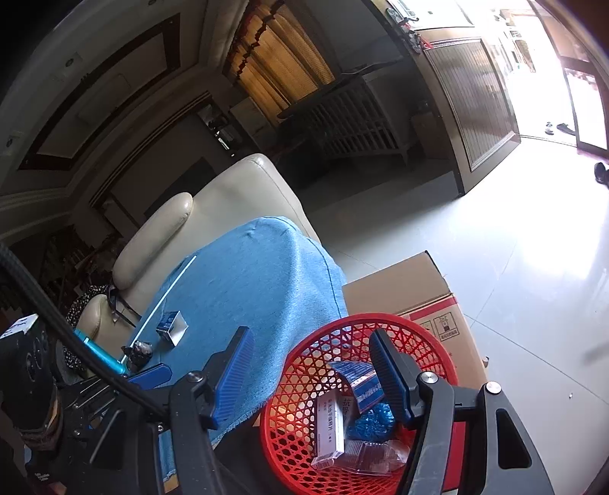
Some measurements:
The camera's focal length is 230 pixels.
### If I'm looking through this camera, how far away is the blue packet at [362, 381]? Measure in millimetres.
276

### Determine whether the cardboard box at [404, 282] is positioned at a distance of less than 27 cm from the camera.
No

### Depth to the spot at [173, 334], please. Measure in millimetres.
429

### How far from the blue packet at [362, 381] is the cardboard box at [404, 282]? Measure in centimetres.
23.9

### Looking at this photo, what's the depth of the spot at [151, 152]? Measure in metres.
3.522

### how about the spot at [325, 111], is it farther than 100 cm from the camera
Yes

